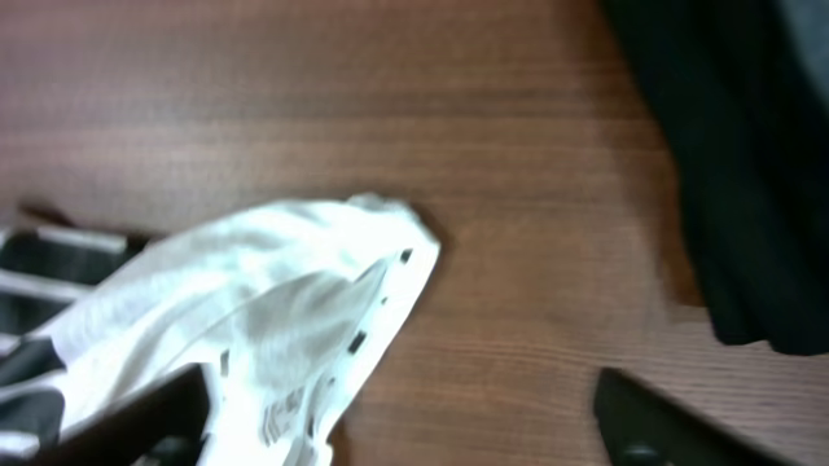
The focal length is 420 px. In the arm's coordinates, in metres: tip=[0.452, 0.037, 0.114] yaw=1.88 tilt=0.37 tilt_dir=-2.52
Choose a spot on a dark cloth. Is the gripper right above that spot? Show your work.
Dark cloth: at (718, 57)
Where the gripper would land: (439, 282)
Offset right in the image ≈ 0.108 m
Offset up in the image ≈ 0.098 m
Image right, in the arm's axes = (cos(yaw), sin(yaw)) = (cos(1.88), sin(1.88)) = (-0.304, 0.953)
Image up, in the arm's axes = (-sin(yaw), cos(yaw)) = (-0.953, -0.304)
Move = offset right · image right + offset up · image up = 0.108 · (-0.304, 0.953) + 0.098 · (-0.953, -0.304) = (-0.126, 0.073) m
New position = tip + move = (0.452, 0.037) + (-0.126, 0.073) = (0.326, 0.110) m
Distance to move = √((-0.126)² + 0.073²) = 0.146 m
Lined up (within 0.02 m)? 0.146 ≥ 0.02, so no
